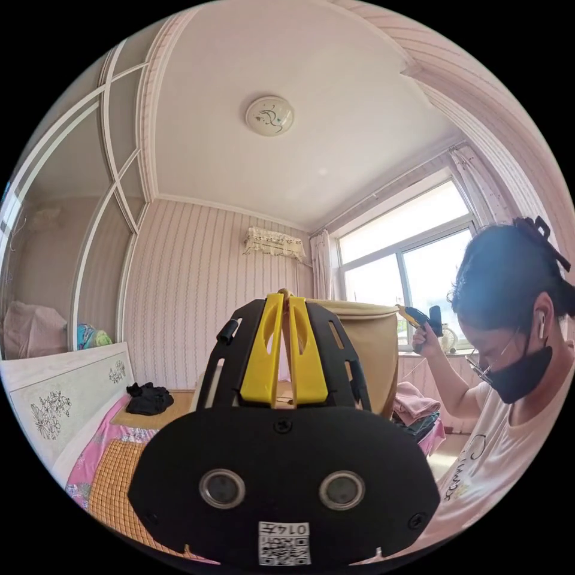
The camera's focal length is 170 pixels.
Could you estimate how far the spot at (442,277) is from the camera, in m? 1.56
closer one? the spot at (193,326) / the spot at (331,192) spot at (193,326)
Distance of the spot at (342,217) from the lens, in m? 2.74
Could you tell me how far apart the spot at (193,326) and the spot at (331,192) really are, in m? 2.78
